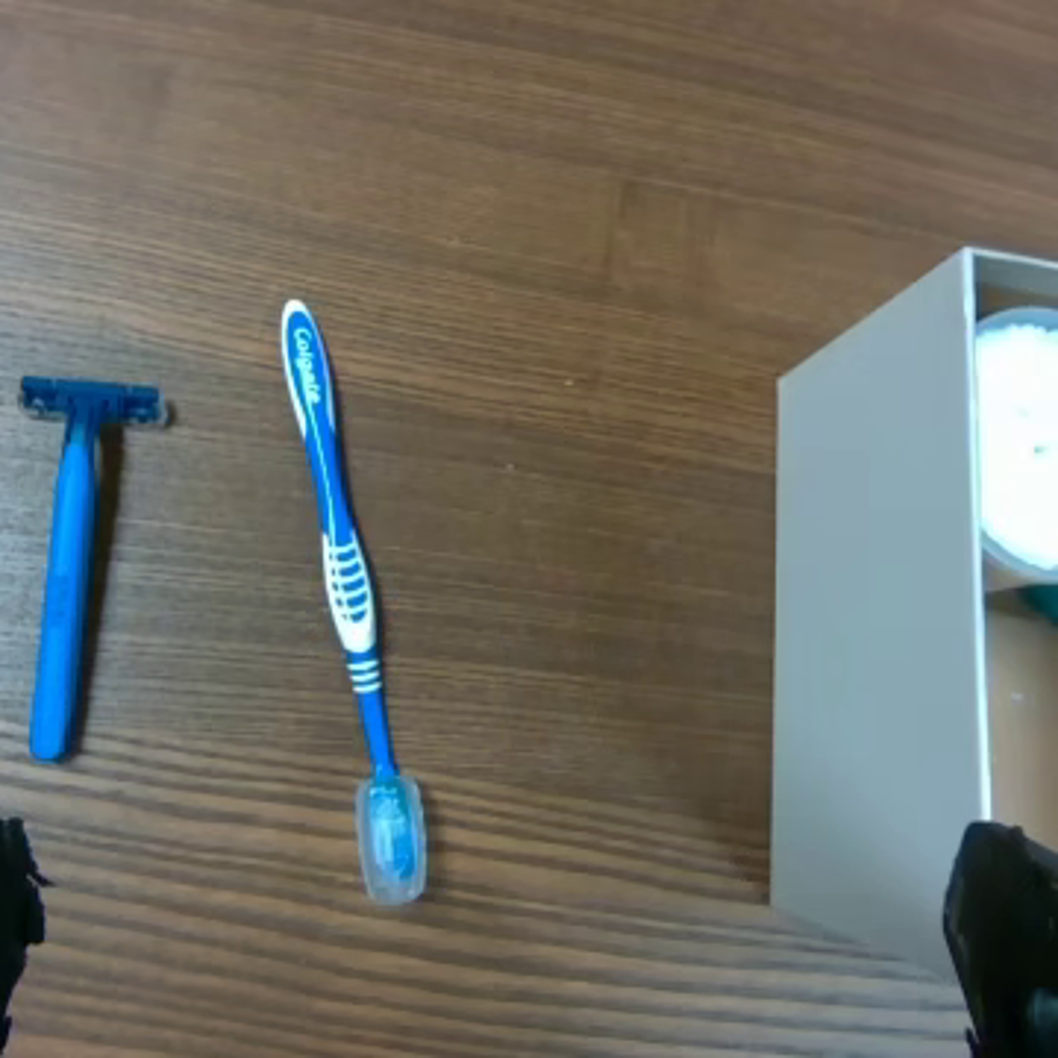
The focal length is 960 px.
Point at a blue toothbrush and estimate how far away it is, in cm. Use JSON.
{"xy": [392, 839], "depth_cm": 27.1}
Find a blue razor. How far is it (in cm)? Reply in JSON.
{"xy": [98, 407], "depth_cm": 28.6}
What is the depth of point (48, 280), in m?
0.302
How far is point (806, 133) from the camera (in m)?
0.372
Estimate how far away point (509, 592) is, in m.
0.312
